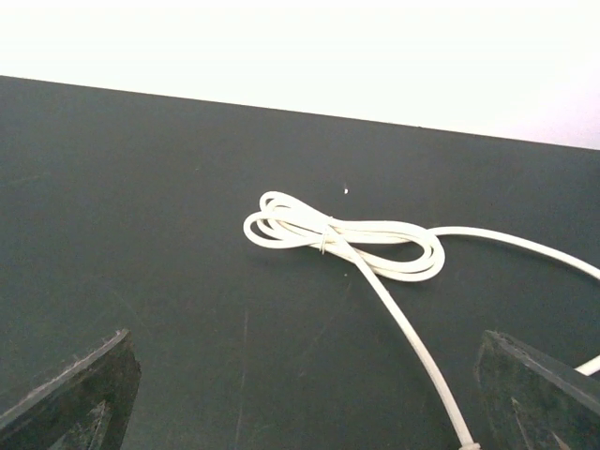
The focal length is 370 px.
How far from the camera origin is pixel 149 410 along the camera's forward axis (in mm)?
242

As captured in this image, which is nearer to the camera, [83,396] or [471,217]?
[83,396]

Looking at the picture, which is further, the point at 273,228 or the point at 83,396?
the point at 273,228

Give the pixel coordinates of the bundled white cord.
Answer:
(342,236)

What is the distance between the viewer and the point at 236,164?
431 mm

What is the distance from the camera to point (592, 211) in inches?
14.54

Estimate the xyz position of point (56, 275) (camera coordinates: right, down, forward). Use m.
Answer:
(-0.212, 0.043, 0.321)

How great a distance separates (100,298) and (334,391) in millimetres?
204

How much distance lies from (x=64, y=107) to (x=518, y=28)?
23.81 inches

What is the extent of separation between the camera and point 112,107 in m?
0.534

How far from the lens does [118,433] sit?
3.53 inches

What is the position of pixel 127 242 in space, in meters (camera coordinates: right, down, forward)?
(-0.160, 0.015, 0.348)

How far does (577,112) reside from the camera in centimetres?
44.2

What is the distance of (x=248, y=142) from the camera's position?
46.3 centimetres

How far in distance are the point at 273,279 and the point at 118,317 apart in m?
0.128

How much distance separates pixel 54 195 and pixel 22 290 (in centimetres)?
12.6

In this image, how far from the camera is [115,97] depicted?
0.553 meters

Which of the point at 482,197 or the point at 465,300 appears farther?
the point at 482,197
